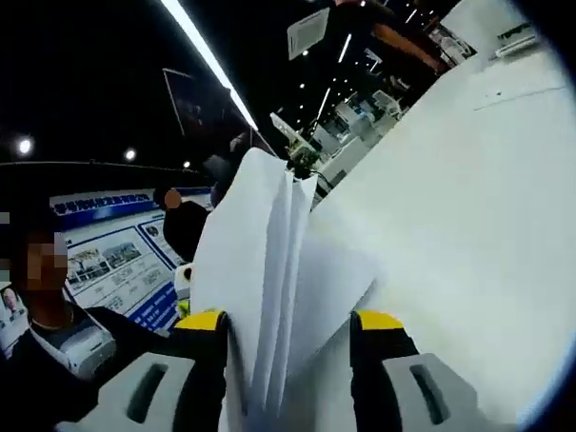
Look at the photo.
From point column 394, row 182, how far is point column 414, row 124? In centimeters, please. 27.8 cm
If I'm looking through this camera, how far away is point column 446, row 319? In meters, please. 0.064 m
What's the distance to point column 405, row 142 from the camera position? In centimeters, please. 34.9 cm
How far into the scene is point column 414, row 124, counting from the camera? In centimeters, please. 38.8 cm
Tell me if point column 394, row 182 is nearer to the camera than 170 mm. no
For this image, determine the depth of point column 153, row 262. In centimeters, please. 168.3 cm
